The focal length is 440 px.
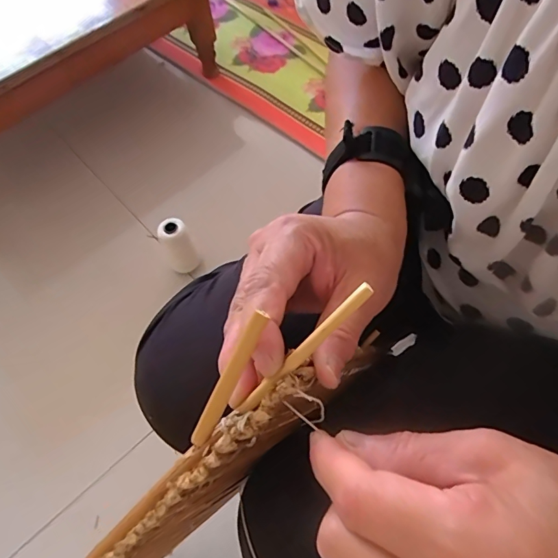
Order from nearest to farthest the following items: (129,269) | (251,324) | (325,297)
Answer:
(251,324)
(325,297)
(129,269)

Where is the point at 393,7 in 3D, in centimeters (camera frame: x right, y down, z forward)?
(6.9, -16.4, 26.4)

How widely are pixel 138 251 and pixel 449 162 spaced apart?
94.5 centimetres

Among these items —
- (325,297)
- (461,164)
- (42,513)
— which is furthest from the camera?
(42,513)

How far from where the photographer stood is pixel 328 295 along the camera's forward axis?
22.5cm

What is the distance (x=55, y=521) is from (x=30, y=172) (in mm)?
667

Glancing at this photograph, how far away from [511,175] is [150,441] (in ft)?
2.000

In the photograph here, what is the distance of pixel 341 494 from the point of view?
0.482ft

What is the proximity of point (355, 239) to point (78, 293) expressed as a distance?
36.97 inches

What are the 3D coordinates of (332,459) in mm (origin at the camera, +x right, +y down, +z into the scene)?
(20, 67, 161)

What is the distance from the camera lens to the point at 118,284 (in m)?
1.082

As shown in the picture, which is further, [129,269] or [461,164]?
[129,269]

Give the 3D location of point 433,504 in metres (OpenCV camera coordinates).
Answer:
(0.048, 0.070, 0.135)

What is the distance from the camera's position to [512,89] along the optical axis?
20.8 centimetres

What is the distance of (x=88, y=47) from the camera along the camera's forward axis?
0.793m

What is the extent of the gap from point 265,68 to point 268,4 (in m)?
0.280

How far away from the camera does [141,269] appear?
111.0 cm

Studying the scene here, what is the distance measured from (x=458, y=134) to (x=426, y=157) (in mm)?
33

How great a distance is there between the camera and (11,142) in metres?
0.830

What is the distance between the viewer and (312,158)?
47.12 inches

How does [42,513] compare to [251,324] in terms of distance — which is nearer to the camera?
[251,324]

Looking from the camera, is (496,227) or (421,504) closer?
(421,504)

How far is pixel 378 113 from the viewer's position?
0.354m
